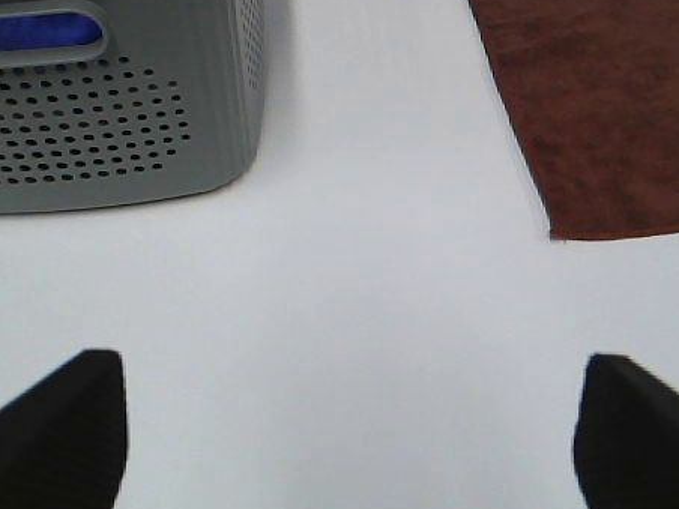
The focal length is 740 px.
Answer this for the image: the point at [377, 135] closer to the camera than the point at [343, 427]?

nope

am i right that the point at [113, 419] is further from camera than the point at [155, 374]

nope

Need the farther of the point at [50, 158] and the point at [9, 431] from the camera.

the point at [50, 158]

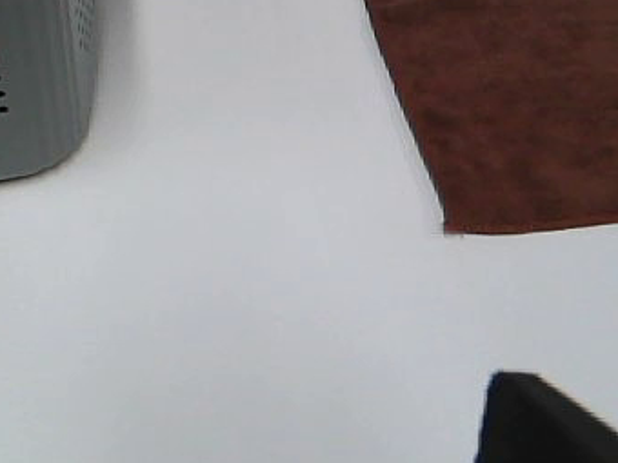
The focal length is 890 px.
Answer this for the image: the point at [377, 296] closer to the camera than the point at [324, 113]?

yep

